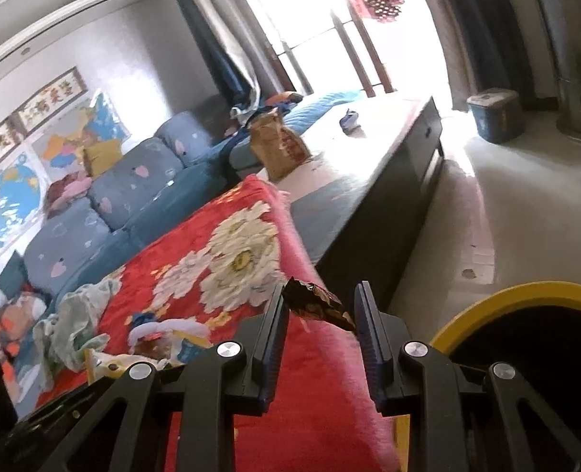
Operator: For this image, is the point at (119, 313) less than 0.93 metres away from the camera? (Y/N)
Robot: Y
Operator: How far is the point at (181, 211) from the point at (84, 203)? Use m. Tell me briefly.
Robot: Just about 1.13 metres.
Operator: Guess how far the point at (473, 246) is from the lens. Use m. Tell me briefly.
Robot: It's about 0.93 metres away.
Operator: Which object lies further away from the lens, the point at (521, 103) or the point at (181, 213)? Tell me briefly.
Robot: The point at (181, 213) is the more distant one.
Operator: Camera distance of the point at (84, 203)? Use m. Tell me briefly.
Robot: I'd say 2.24 metres.
